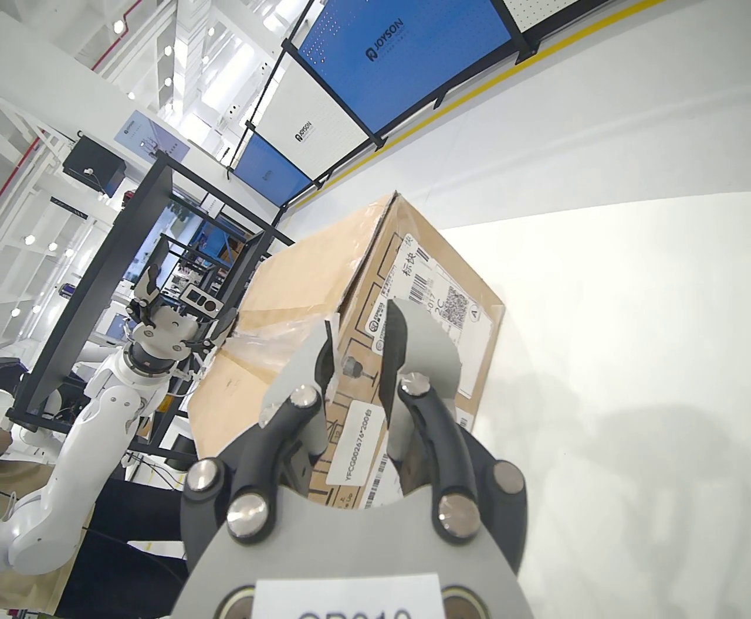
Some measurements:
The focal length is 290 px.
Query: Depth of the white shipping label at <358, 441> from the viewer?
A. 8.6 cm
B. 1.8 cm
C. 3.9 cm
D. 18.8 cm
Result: D.
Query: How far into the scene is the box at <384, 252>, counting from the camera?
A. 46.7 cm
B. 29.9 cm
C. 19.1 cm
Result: C.
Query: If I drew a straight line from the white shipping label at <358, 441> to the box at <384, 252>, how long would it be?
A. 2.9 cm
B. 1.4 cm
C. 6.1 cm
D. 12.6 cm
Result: D.
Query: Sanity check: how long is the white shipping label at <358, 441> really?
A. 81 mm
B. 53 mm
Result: B.
